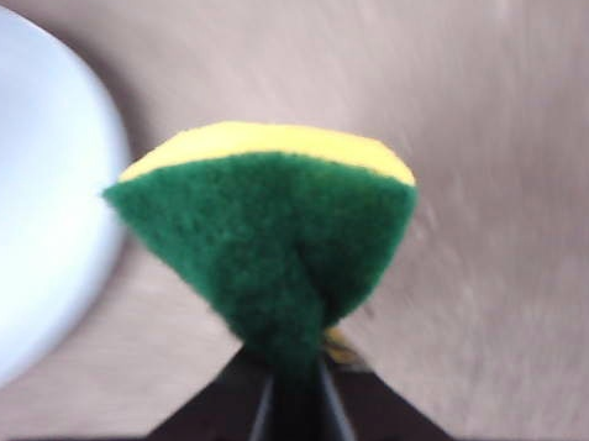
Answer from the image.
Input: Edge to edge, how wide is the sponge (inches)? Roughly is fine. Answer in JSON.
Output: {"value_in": 2}
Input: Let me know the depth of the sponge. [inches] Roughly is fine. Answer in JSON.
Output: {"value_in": 4}
